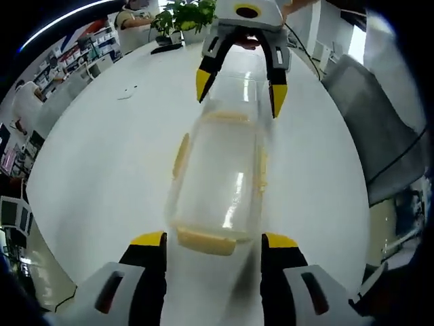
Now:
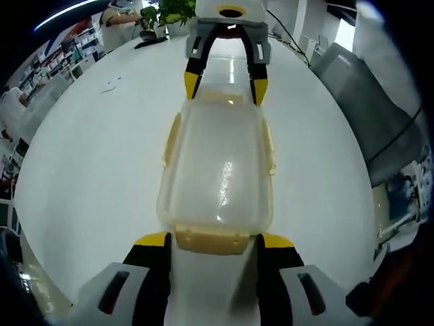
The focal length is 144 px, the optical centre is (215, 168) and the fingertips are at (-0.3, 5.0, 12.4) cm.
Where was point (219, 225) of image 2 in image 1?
[213, 229]
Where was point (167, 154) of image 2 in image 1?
[175, 168]
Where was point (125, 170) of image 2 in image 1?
[138, 176]
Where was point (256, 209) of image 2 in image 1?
[245, 218]
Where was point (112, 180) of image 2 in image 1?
[126, 184]
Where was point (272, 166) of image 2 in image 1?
[262, 183]
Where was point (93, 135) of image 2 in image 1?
[110, 140]
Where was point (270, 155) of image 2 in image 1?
[261, 175]
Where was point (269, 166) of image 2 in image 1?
[260, 184]
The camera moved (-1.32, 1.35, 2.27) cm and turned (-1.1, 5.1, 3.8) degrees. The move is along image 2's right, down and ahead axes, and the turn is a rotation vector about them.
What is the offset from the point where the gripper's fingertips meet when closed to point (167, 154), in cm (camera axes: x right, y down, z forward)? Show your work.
Same point in image 1: (175, 168)
Lens distortion: small
With the camera's turn undone = (175, 168) rotated by (1.1, -5.1, -3.8) degrees = (161, 168)
Parallax in y = 168 - 154 = 14 px
Pixels from centre = 168 - 168 = 0 px
Depth = (focal length * move down - pixels from centre * move ahead) / parallax = (144 * 1.35 - 0 * 2.27) / 14 = (194.4 - 0) / 14 = 194.4 / 14 = 13.9 cm
Right of the camera ≈ -4.9 cm
Down from the camera ≈ -1.4 cm
Offset = (right, down, depth) - fingertips = (-4.9, -1.4, 13.9) - (-0.3, 5.0, 12.4) = (-4.6, -6.4, 1.5) cm
Between the fingers? no
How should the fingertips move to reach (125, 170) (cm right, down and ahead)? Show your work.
Same point in image 1: (138, 176)
Lens distortion: too large to triangulate
Estimated depth ≈ 15.2 cm
Right of the camera ≈ -11.1 cm
Down from the camera ≈ 0.3 cm
Offset = (right, down, depth) - fingertips = (-11.1, 0.3, 15.2) - (-0.3, 5.0, 12.4) = (-10.8, -4.7, 2.8) cm
Between the fingers? no
